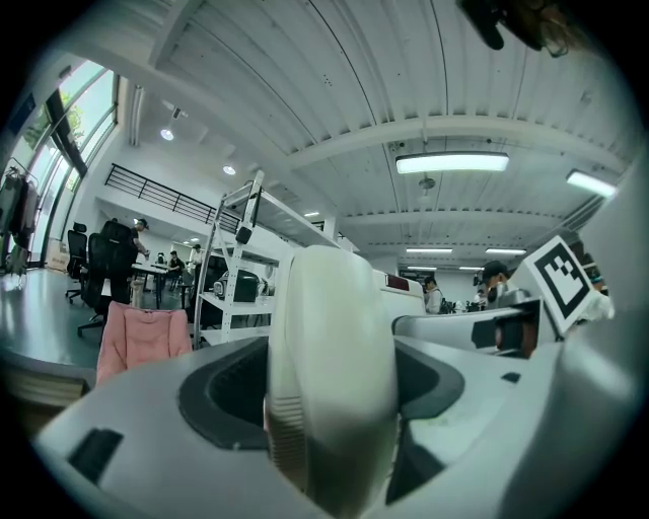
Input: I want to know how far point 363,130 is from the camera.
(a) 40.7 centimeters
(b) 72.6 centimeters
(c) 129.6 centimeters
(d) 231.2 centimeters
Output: c
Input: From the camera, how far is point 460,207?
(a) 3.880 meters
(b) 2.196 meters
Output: b
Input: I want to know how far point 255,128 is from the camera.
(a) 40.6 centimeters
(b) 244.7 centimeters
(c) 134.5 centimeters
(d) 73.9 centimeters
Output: c
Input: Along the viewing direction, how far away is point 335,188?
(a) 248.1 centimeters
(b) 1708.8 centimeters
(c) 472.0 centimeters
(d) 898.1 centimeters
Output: a
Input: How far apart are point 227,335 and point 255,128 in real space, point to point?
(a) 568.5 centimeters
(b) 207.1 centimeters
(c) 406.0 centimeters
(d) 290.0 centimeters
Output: b
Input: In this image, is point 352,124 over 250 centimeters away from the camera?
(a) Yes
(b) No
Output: b
